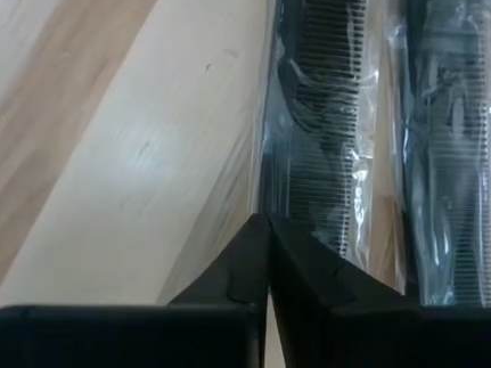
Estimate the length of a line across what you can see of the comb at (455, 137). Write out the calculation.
Physical span ≈ 2.8 cm
Edge pixels: (404, 140), (489, 136)
Span in pixels = √((489 − 404)² + (140 − 136)²) = 85 px
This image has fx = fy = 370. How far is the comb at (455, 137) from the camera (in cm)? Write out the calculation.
Depth = focal length × physical span / span in pixels = 370 × 2.8 / 85 = 12.2 cm
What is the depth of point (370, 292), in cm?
6.2
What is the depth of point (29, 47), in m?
0.11
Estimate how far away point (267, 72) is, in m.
0.11
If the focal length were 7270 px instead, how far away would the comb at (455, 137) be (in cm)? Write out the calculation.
Depth = focal length × physical span / span in pixels = 7270 × 2.8 / 85 = 239.5 cm
